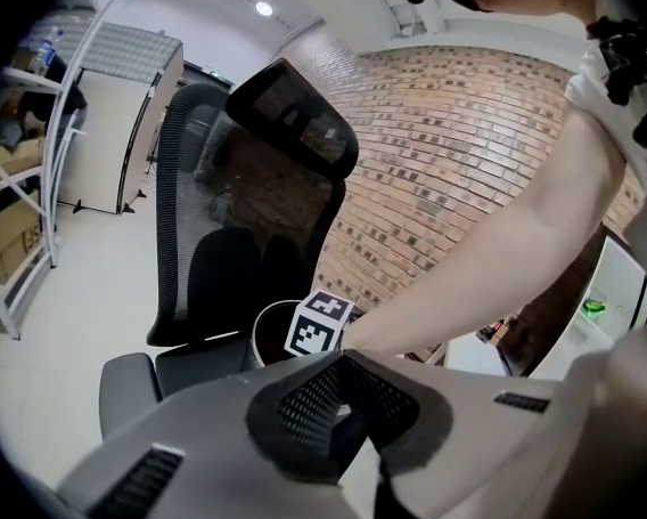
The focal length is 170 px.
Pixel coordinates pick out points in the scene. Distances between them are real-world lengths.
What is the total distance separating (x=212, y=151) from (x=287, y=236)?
0.870ft

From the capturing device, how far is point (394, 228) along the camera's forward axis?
827 mm

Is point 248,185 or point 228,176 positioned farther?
point 248,185

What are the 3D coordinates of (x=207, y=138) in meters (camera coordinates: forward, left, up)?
(0.238, 0.205, 0.211)

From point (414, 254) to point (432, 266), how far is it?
10.2cm

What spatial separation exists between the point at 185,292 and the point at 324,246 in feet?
2.937

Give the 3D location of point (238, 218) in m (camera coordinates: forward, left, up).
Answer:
(0.343, 0.180, 0.087)

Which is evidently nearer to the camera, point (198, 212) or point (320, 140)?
point (198, 212)

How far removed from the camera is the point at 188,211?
26.4 centimetres

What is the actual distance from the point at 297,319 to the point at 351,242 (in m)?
0.831

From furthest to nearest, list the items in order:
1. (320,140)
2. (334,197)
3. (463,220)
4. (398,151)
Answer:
(398,151)
(463,220)
(334,197)
(320,140)

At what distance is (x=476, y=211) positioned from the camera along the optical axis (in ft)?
1.864

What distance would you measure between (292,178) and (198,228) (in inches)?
9.35

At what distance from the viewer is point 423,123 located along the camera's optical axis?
0.727 metres

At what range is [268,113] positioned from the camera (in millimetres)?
273

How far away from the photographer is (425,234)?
0.722 meters

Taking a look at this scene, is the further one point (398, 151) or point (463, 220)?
point (398, 151)

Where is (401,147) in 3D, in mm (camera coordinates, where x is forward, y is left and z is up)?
(818, -429, 637)

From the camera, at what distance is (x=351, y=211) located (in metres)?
1.013

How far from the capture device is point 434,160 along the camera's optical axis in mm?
697

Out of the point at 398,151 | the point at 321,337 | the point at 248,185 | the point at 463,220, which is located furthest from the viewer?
the point at 398,151

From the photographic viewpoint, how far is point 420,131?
2.427ft

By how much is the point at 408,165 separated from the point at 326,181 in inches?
23.87
